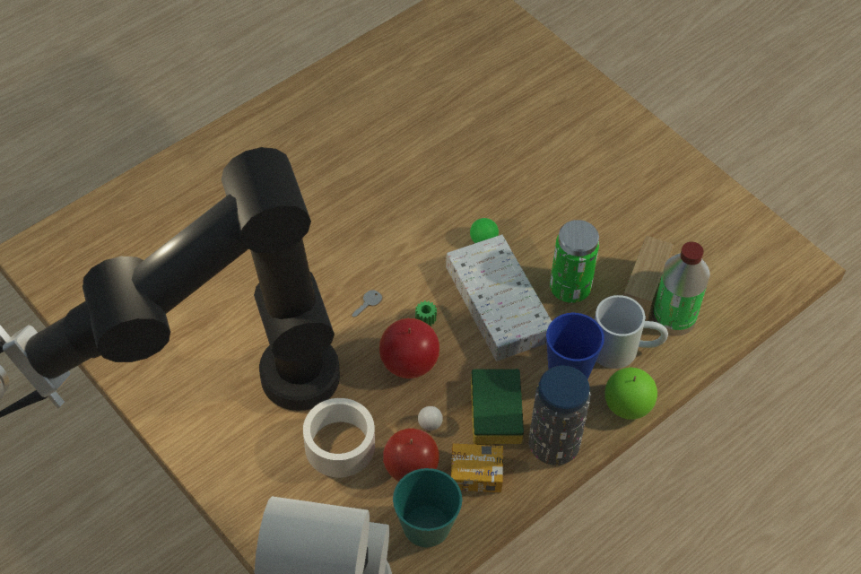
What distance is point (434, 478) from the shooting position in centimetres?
186.6

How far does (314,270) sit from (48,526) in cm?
98.6

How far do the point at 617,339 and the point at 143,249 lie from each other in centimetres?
71.4

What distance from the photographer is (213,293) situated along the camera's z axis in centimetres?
210.3

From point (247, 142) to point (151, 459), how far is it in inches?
34.10

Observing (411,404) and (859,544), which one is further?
(859,544)

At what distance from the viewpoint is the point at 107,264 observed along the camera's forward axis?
1.658m

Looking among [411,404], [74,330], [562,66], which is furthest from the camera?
[562,66]

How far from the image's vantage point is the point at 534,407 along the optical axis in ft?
6.157

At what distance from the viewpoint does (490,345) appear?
2.047 metres

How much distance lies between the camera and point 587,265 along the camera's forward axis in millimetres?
2028

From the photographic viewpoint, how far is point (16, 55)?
349.8 centimetres

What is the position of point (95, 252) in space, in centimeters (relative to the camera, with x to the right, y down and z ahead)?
(-49.6, -5.1, 214.2)

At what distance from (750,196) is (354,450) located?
2.498 ft

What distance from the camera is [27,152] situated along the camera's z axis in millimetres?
3320

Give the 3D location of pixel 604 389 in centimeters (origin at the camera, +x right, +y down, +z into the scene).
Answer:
(24.2, 14.3, 202.0)

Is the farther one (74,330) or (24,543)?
(24,543)

